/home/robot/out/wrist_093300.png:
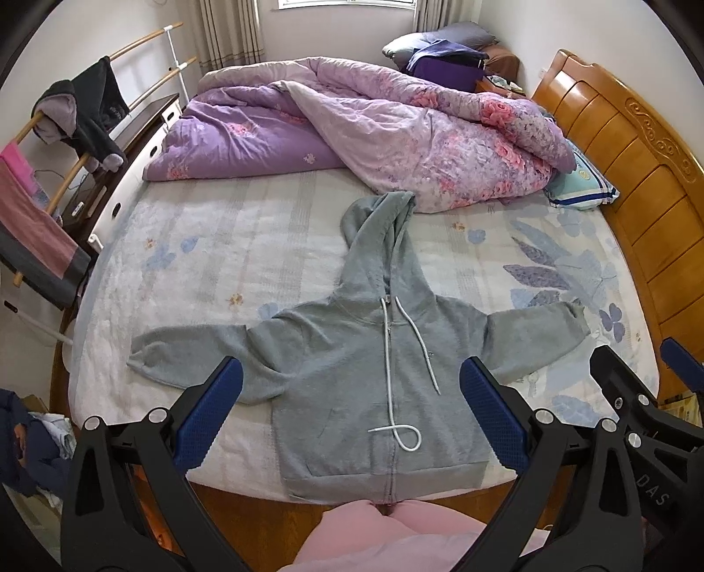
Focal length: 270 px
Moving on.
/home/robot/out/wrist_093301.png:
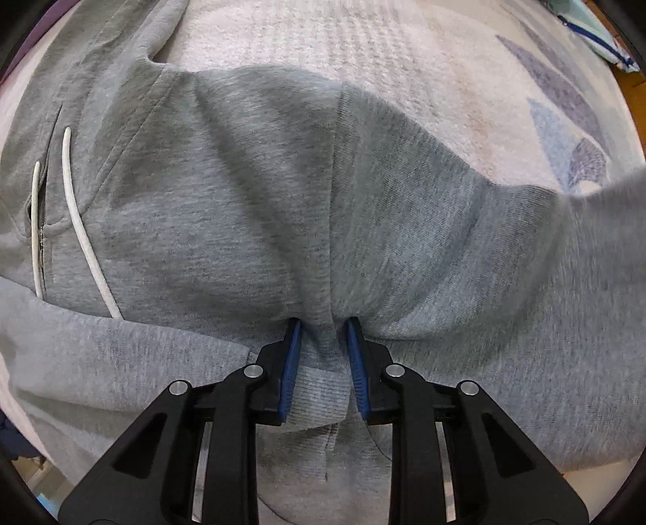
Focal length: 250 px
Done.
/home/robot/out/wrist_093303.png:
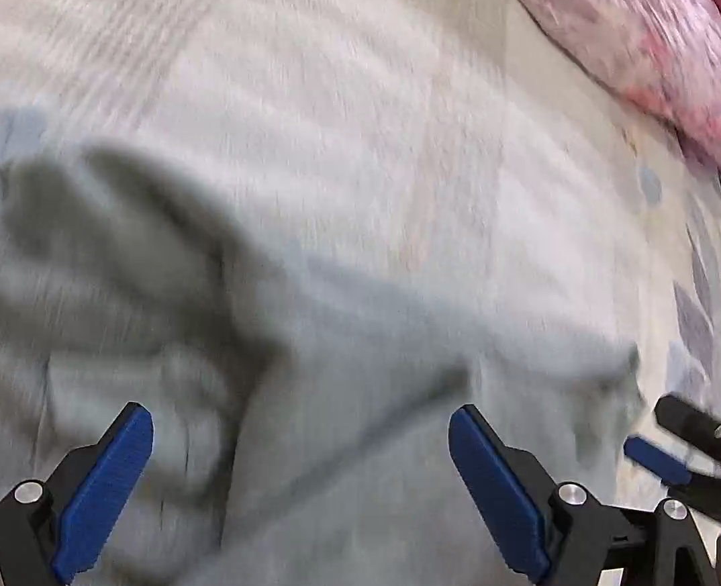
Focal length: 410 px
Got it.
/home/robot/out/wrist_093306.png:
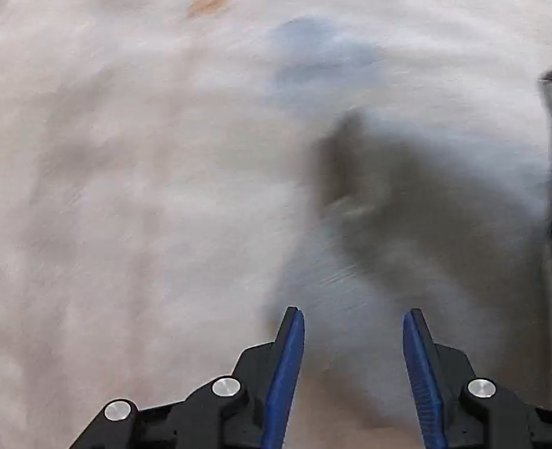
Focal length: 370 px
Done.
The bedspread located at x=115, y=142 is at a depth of 257 mm.
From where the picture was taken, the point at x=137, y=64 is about 268 mm away.
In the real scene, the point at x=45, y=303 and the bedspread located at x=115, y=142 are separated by 138 mm, point to point.
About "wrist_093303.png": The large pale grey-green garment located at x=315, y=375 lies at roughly 179 mm from the camera.
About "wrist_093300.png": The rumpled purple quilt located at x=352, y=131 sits 719 mm from the camera.
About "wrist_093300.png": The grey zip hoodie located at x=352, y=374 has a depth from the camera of 527 mm.
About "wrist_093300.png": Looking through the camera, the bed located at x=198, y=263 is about 644 mm away.
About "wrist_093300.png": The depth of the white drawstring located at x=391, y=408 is 493 mm.
